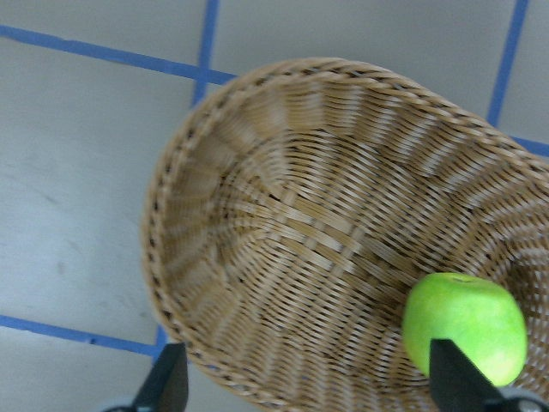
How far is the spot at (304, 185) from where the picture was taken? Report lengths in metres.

roughly 0.318m

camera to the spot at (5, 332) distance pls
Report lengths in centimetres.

roughly 34.1cm

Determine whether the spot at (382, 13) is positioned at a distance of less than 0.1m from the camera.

no

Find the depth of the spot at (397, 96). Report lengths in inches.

roughly 10.1in

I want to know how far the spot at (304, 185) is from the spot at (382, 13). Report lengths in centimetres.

roughly 14.6cm

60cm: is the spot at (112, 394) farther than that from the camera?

no

